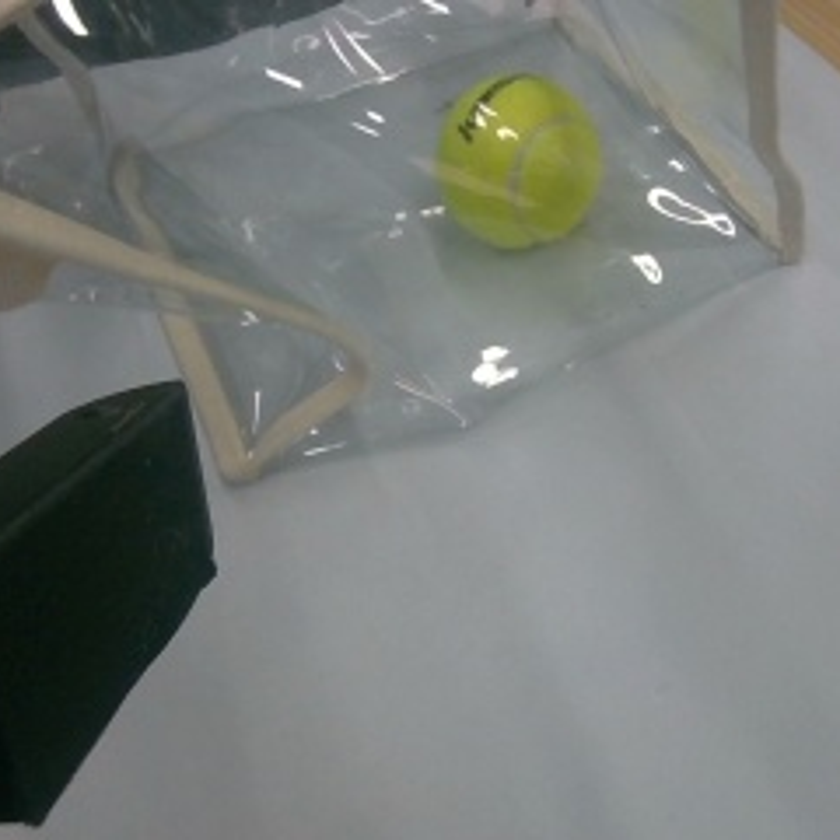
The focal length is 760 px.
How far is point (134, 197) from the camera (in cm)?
34.6
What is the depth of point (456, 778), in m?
0.223
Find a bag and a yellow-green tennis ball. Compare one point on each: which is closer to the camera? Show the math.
Bag: pixel (197, 159), depth ≈ 37.0 cm
Yellow-green tennis ball: pixel (519, 141), depth ≈ 28.8 cm
Depths: 28.8 < 37.0
Closer: yellow-green tennis ball
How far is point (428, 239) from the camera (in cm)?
33.6
